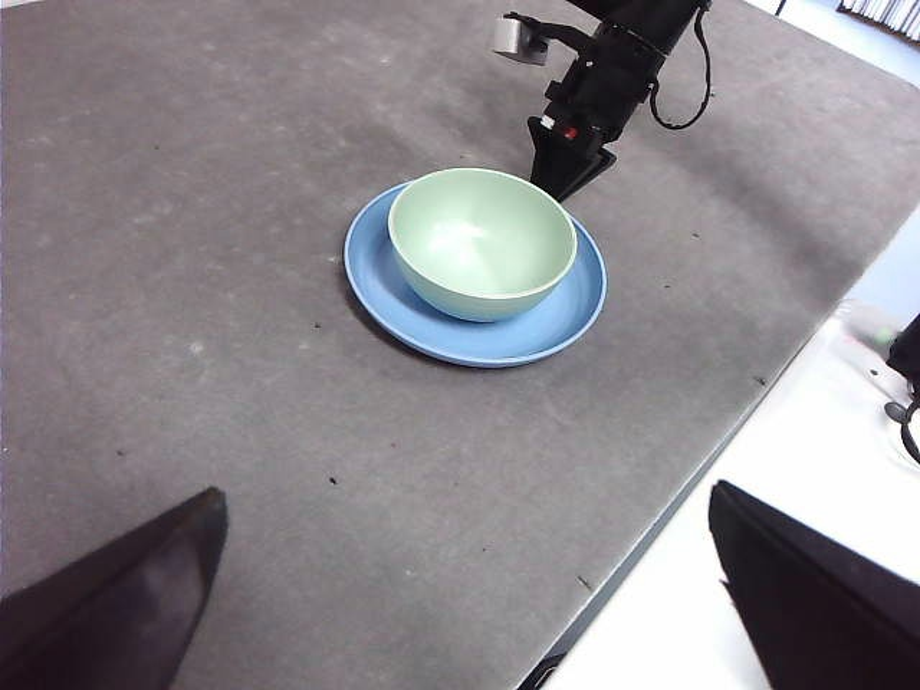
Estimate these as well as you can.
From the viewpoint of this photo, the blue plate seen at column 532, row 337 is 47.8 centimeters away.
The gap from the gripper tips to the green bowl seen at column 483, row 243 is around 41.6 centimeters.
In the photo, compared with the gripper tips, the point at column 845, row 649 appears lower.
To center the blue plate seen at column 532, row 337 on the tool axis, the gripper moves 4.4 centimeters right and 9.0 centimeters down.
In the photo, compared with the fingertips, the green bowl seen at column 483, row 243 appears higher.
